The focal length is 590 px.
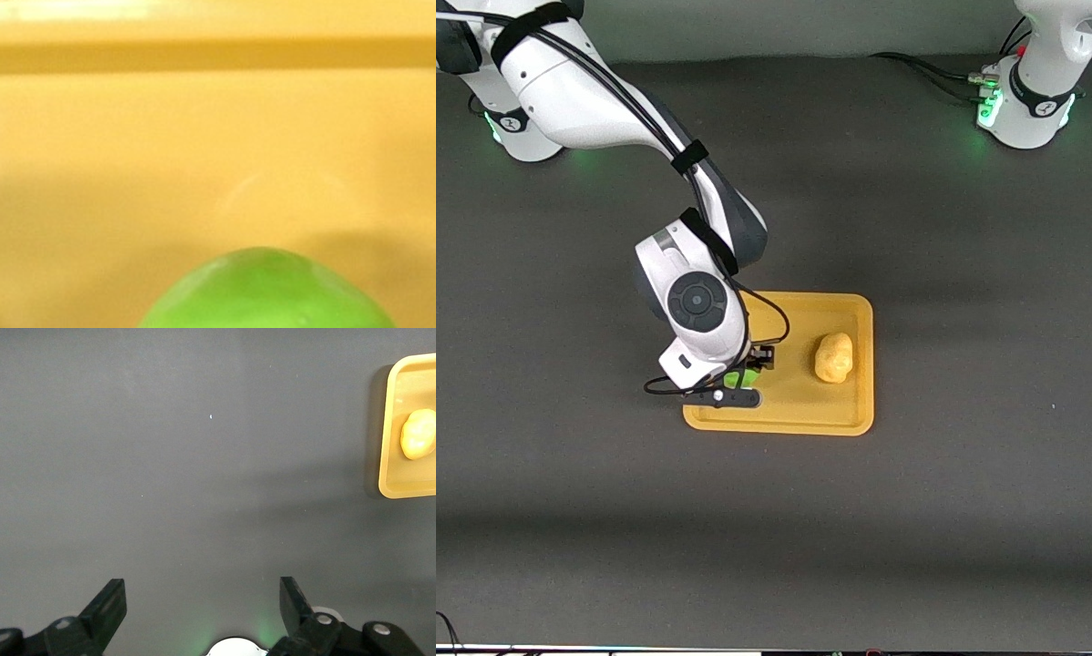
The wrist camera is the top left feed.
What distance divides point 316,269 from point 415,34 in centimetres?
8.0

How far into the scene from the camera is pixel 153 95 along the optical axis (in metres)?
0.21

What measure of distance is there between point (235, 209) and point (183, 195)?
0.064ft

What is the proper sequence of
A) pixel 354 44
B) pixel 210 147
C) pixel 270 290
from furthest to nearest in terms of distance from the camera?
pixel 210 147, pixel 354 44, pixel 270 290

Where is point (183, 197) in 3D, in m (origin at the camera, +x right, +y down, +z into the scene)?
(-0.012, 0.012, 0.214)

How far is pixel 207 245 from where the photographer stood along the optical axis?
21.6 cm

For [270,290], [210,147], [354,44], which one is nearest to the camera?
[270,290]

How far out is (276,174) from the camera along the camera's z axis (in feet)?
0.68

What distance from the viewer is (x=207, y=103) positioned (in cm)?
20.7

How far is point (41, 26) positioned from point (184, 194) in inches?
2.84

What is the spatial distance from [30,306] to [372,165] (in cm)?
13.9

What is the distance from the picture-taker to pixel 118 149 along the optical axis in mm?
214

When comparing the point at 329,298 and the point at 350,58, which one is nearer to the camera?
the point at 329,298

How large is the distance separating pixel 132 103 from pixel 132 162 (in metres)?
0.02

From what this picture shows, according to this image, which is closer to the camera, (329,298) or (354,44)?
(329,298)

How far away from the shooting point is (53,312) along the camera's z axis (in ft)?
0.75

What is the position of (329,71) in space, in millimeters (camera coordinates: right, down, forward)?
(38, -31, 198)

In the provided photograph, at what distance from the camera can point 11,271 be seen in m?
0.23

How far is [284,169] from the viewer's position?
20.7 cm

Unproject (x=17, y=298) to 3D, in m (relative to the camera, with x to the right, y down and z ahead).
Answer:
(-0.075, 0.051, 0.230)

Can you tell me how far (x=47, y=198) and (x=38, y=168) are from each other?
0.037 ft

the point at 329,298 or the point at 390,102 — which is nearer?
the point at 329,298

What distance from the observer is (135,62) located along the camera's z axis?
8.11 inches
